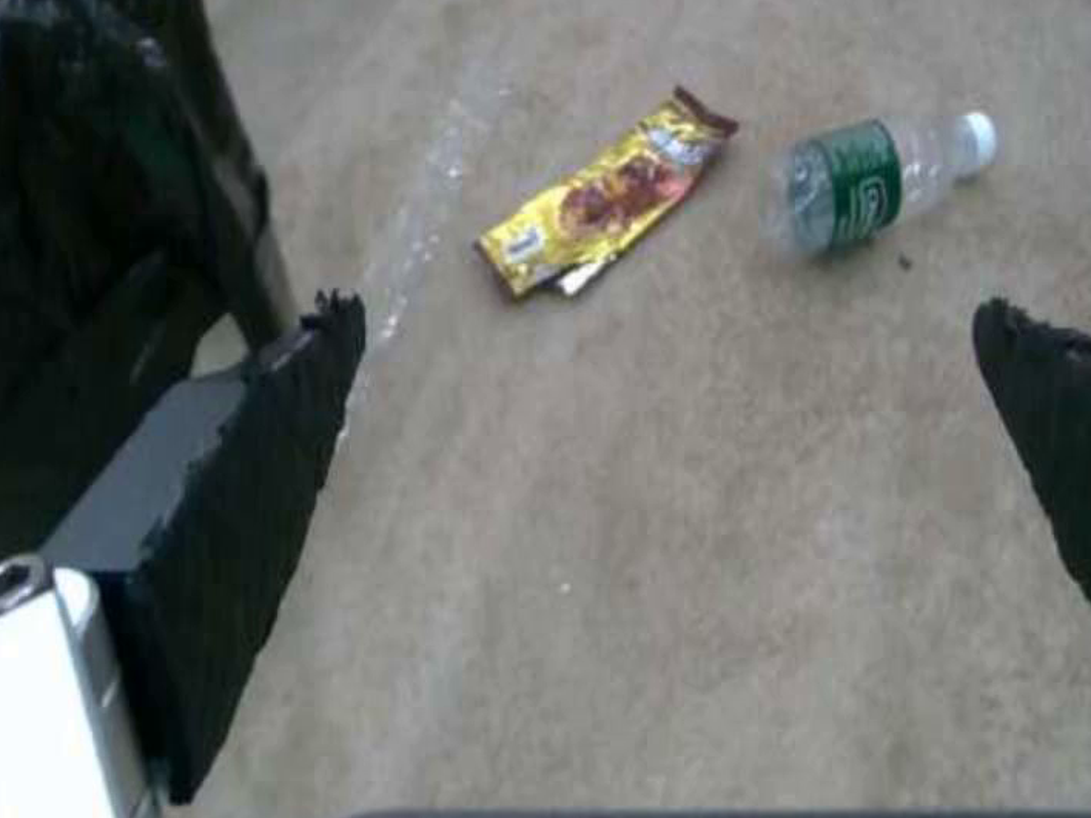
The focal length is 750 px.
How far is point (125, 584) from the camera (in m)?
0.068
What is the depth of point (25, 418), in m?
0.303
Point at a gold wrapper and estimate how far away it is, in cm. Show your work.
Location: (592, 214)
Opposite edges: (504, 282), (723, 118)
Span in pixels = sqrt((723 - 504)^2 + (282 - 118)^2) = 274 px
Actual span ≈ 20.5 cm
Depth = focal length * actual span / span in pixels = 750 * 20.5 / 274 = 56.1 cm
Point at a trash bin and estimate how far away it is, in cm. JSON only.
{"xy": [68, 184], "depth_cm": 27.5}
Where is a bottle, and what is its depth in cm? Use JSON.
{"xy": [854, 181], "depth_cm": 48.7}
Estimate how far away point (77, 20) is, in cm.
25.9
